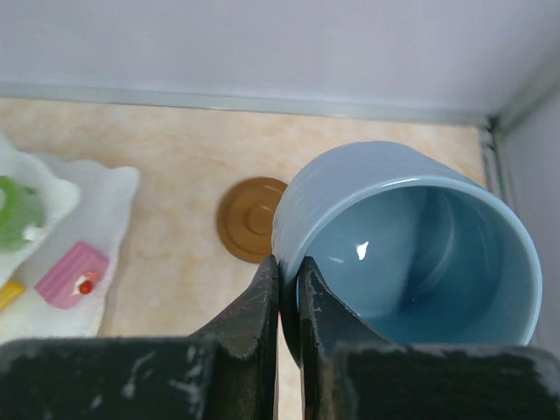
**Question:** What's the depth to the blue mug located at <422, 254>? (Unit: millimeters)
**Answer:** 181 mm

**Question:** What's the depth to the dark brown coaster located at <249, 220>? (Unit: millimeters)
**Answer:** 467 mm

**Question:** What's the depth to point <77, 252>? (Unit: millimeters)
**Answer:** 419 mm

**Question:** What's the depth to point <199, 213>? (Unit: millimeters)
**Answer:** 475 mm

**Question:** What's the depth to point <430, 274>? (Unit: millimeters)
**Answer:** 179 mm

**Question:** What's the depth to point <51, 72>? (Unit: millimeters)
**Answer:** 514 mm

